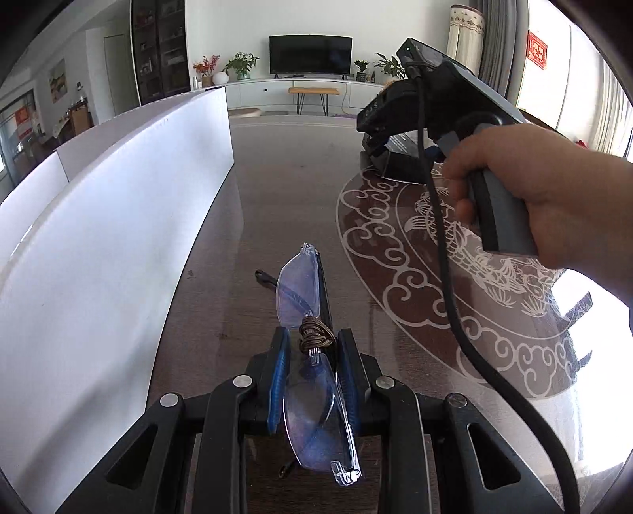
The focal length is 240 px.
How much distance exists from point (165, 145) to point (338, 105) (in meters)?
2.730

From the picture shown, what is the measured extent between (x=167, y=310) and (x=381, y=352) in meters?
0.129

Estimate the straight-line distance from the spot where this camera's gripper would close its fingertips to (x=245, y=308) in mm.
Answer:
40

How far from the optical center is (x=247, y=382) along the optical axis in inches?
2.91

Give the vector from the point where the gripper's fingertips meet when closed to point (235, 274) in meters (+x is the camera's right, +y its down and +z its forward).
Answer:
(-0.048, -0.035, 0.021)

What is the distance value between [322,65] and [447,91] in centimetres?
286.8

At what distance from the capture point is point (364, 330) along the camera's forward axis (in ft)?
0.426

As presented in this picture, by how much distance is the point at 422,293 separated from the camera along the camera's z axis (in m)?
0.146

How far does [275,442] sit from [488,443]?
87mm

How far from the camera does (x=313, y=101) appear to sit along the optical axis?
6.900ft

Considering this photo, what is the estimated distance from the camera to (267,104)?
7.205 ft

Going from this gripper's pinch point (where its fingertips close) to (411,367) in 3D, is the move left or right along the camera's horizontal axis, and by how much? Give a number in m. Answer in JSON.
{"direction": "right", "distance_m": 0.054}

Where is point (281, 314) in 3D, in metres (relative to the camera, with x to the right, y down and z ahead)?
(-0.015, 0.021, 0.128)

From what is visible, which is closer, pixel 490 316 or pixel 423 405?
pixel 423 405

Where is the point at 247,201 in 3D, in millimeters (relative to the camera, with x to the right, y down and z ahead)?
(-56, -66, 206)

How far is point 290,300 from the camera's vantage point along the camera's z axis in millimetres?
129

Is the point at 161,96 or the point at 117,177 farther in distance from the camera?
the point at 161,96

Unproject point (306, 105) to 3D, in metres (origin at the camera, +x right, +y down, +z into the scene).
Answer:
(-0.037, -1.803, 2.139)

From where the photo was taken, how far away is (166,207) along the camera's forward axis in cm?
12.9

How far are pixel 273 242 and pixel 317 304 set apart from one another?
69 millimetres

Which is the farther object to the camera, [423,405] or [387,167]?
[387,167]

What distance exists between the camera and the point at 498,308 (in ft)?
0.453

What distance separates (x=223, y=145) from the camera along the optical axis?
0.220 metres

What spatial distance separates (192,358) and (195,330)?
1.7cm

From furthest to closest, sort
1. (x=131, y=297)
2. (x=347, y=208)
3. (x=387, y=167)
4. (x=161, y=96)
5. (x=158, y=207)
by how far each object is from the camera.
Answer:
(x=161, y=96) → (x=387, y=167) → (x=347, y=208) → (x=158, y=207) → (x=131, y=297)

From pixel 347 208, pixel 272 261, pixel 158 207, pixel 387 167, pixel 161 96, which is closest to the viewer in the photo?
pixel 158 207

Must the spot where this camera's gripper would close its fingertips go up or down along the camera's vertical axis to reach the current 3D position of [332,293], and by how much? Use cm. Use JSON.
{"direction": "up", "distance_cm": 2.4}
